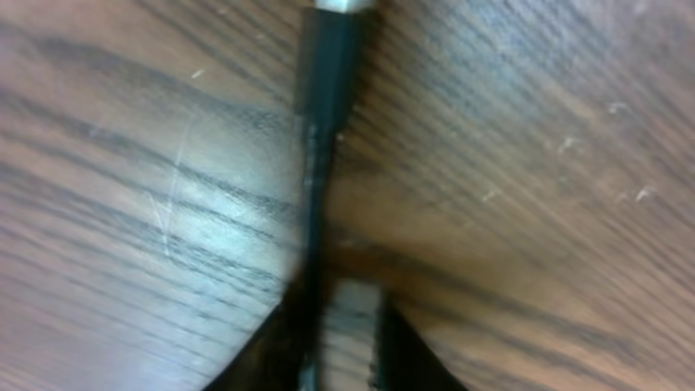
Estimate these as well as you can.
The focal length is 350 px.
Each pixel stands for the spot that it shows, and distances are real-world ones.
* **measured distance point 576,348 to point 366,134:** 8 centimetres
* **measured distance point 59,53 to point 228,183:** 4 centimetres
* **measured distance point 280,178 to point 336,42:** 3 centimetres
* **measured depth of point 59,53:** 7 centimetres
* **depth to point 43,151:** 8 centimetres
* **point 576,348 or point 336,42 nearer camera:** Point 336,42
